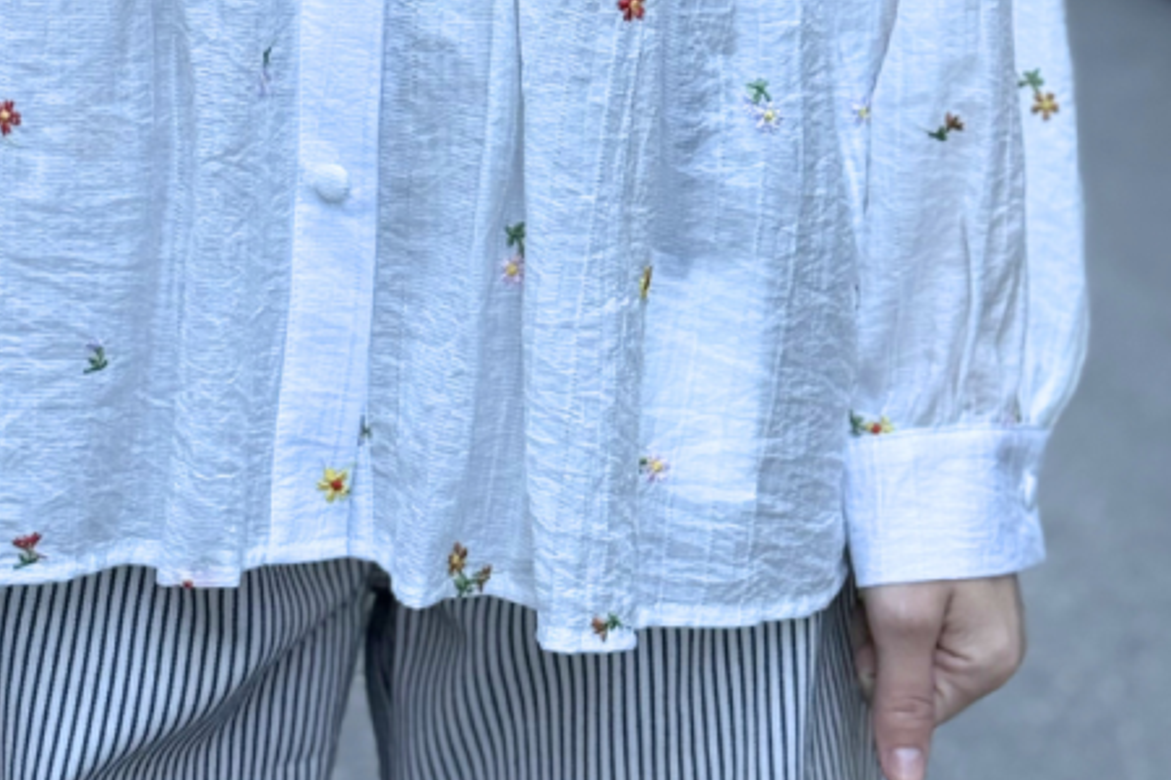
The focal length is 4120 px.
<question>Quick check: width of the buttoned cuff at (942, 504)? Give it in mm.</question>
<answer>70 mm</answer>
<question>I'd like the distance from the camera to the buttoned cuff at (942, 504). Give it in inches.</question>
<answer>58.5 in</answer>
